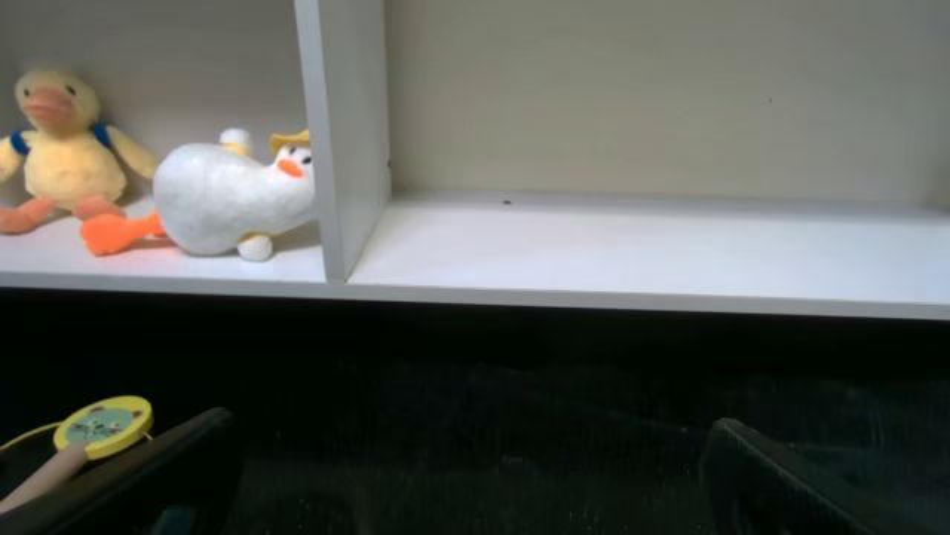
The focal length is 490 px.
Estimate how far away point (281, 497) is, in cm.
27.5
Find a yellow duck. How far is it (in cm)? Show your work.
Location: (74, 173)
Endpoints: (78, 79), (78, 216)
Size in the image = 216 − 79 = 137 px
Actual size ≈ 11.0 cm
Depth = focal length × actual size / size in the image = 490 × 11.0 / 137 = 39.3 cm
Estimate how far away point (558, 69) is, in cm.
42.6
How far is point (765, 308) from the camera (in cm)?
31.0
